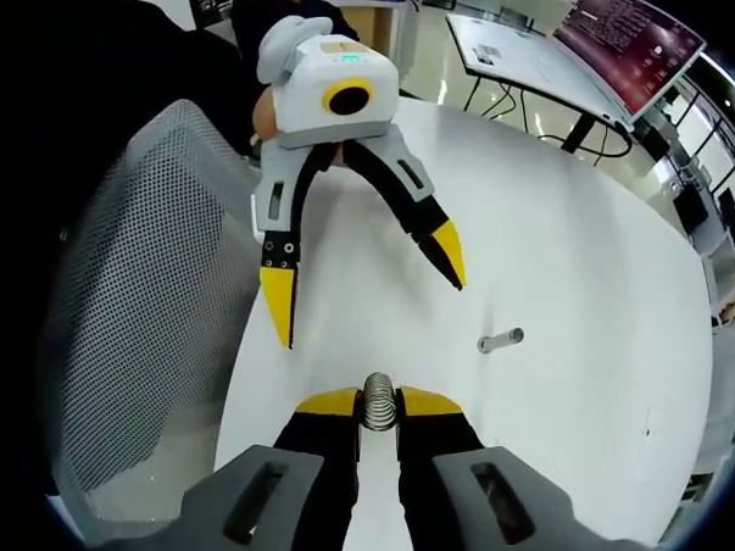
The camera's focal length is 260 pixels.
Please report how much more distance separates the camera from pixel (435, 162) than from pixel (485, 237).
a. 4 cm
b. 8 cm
a
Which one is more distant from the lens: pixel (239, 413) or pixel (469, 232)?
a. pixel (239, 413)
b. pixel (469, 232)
b
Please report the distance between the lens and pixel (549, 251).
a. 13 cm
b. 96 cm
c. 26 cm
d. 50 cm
c
